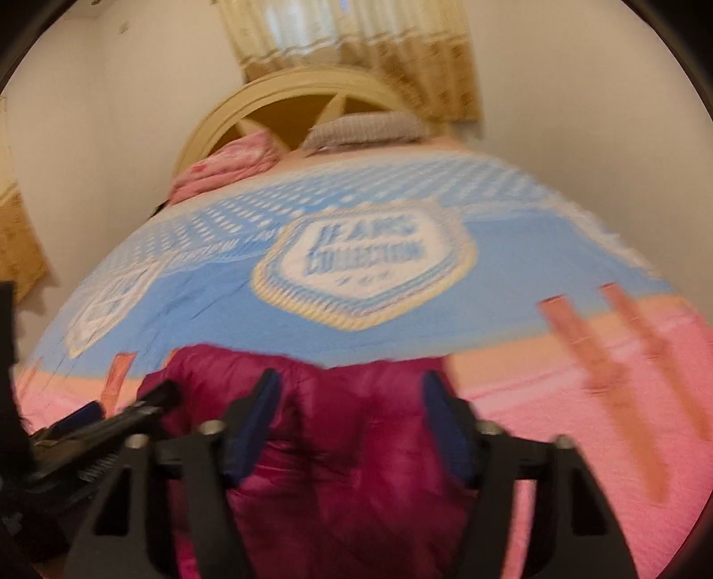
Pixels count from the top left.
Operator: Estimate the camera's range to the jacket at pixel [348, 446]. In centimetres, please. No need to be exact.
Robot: 14
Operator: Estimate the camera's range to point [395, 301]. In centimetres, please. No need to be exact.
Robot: 31
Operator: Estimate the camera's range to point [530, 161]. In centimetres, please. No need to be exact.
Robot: 141
